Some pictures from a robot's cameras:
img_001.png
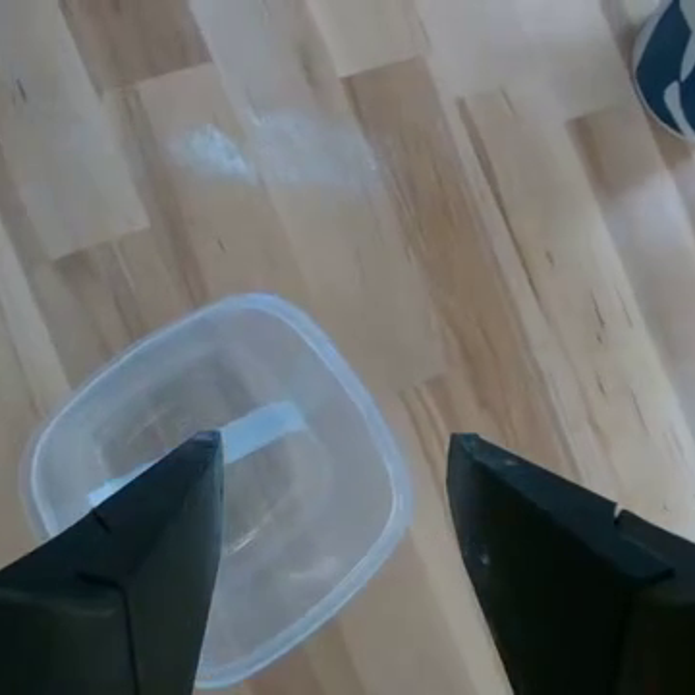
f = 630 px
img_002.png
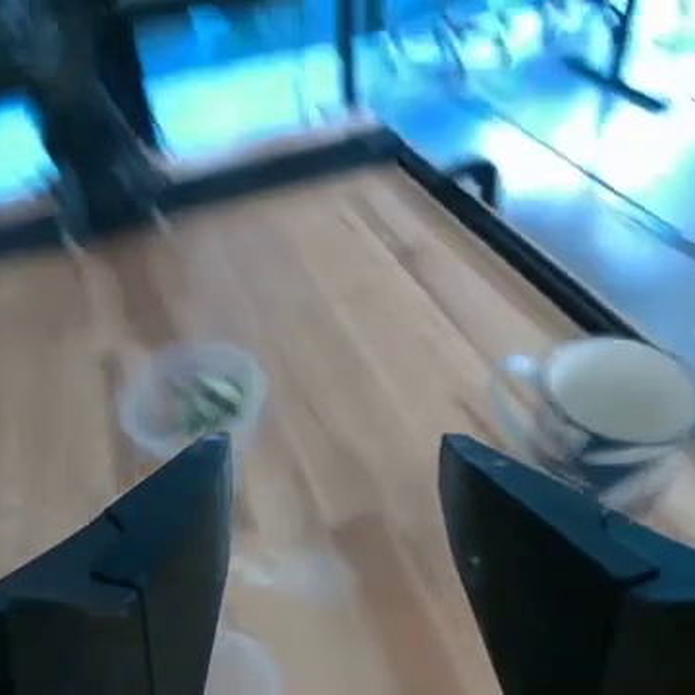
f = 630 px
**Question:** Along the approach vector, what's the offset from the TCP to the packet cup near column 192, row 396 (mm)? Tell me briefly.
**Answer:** The packet cup near column 192, row 396: 338mm.

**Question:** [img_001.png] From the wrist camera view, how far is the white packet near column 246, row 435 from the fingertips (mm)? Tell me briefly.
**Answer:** 107mm.

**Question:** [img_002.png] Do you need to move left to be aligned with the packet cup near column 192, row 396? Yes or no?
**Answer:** Yes

